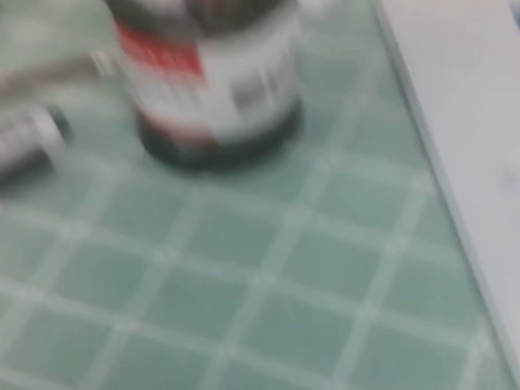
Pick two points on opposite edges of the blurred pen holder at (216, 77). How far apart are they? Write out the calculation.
Actual size ≈ 7.6 cm
Opposite edges: (120, 60), (296, 60)
Size in the image = 296 − 120 = 176 px
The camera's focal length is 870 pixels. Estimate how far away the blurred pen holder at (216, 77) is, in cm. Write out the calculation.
Distance from the camera = focal length × actual size / size in the image = 870 × 7.6 / 176 = 37.6 cm
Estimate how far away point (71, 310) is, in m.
0.374
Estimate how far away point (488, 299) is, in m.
0.354
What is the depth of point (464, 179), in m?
0.387
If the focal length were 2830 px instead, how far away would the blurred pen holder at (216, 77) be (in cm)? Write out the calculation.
Distance from the camera = focal length × actual size / size in the image = 2830 × 7.6 / 176 = 122.2 cm
